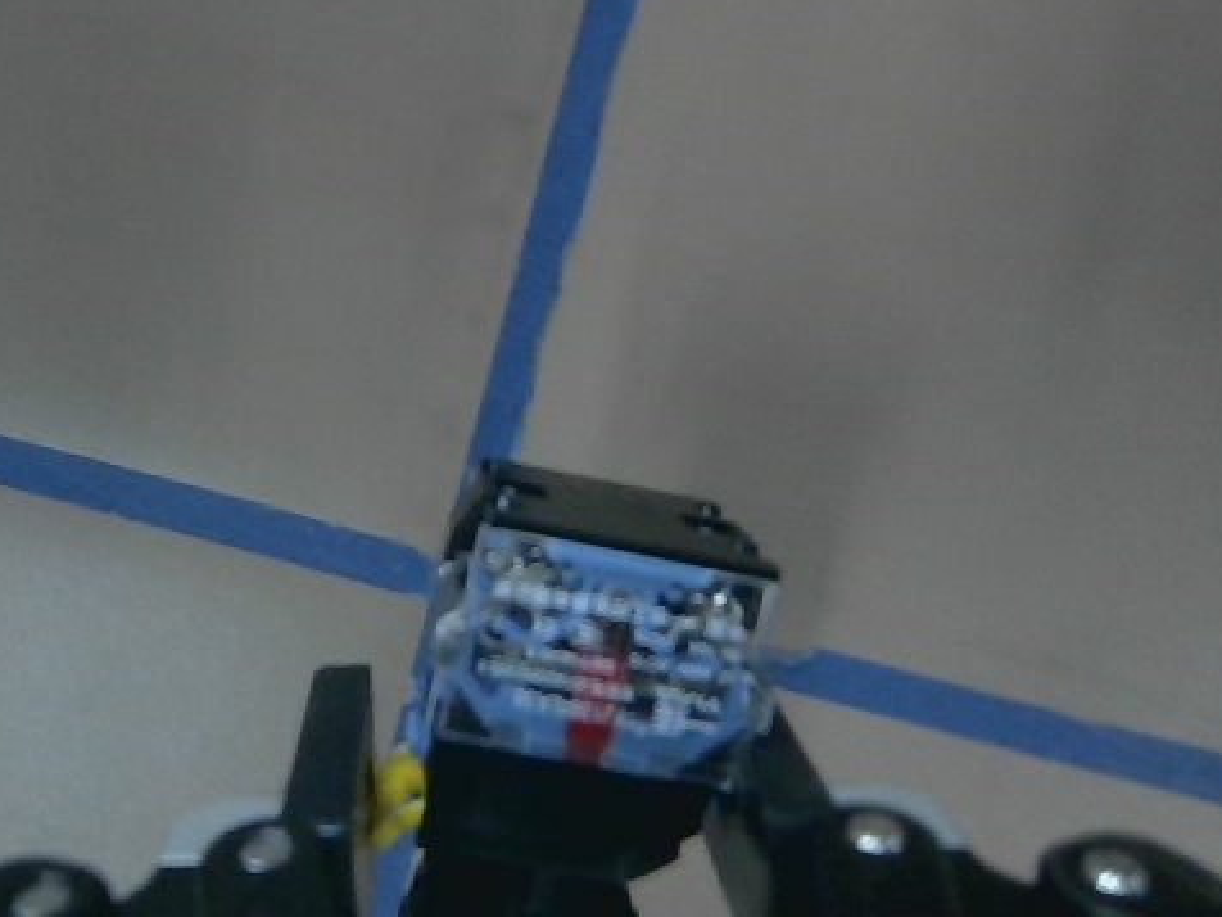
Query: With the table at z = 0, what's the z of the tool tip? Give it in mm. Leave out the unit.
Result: 74
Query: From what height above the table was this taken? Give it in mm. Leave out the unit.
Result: 232
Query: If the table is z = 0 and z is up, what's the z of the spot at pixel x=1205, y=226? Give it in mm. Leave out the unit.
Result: 0
